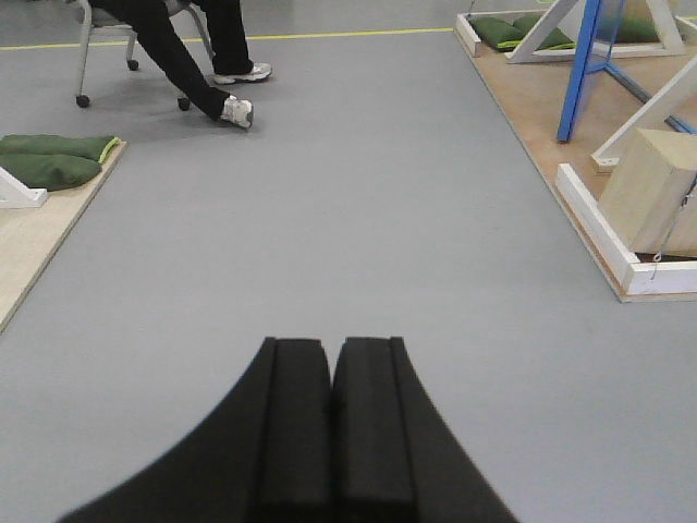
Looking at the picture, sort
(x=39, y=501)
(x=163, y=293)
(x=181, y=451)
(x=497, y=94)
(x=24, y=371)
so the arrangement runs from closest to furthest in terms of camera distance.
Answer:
(x=181, y=451) → (x=39, y=501) → (x=24, y=371) → (x=163, y=293) → (x=497, y=94)

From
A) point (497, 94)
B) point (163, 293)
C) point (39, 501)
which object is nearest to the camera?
point (39, 501)

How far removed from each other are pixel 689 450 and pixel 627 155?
2.398 ft

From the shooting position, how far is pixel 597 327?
1.29 metres

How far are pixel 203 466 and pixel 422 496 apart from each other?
1.40 inches

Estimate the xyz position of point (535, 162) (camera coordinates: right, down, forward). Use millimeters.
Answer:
(715, -266, 1925)

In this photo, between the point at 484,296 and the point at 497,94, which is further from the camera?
the point at 497,94

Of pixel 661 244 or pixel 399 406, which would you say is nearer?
pixel 399 406

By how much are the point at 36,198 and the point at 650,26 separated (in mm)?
2987

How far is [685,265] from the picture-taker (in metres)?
1.31

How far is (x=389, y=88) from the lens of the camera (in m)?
2.57

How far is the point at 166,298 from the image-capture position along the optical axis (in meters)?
1.45

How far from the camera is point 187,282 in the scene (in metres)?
1.50

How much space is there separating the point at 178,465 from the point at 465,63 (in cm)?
295.1

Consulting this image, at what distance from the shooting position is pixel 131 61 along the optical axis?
297.9cm

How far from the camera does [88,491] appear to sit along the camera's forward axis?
1.02m

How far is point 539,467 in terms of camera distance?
1.01 meters

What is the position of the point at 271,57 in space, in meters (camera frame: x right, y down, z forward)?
(-0.351, -1.014, 3.041)

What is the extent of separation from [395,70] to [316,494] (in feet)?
9.36

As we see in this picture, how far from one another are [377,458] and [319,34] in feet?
11.48

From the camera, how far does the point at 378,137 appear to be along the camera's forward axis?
85.12 inches

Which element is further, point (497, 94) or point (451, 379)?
point (497, 94)

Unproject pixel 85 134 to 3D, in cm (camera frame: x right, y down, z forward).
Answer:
(-106.5, -44.1, 232.8)
